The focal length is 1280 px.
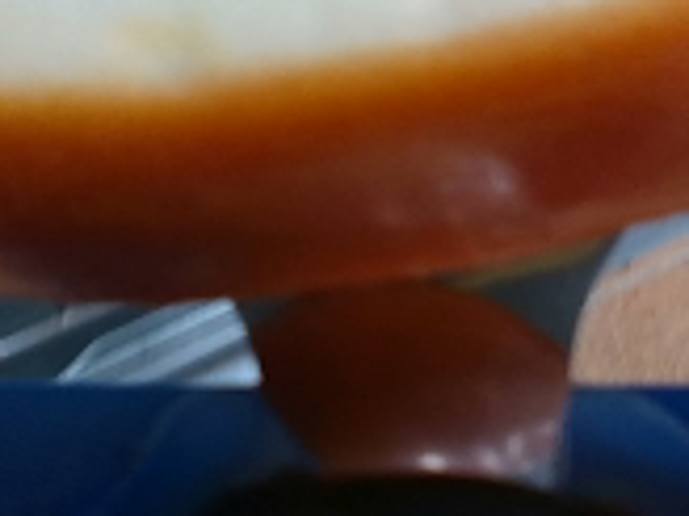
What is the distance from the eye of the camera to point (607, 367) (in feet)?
1.432

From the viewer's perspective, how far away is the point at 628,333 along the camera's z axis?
443 mm

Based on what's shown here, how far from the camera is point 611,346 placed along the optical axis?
440mm

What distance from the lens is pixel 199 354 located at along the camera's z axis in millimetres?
328
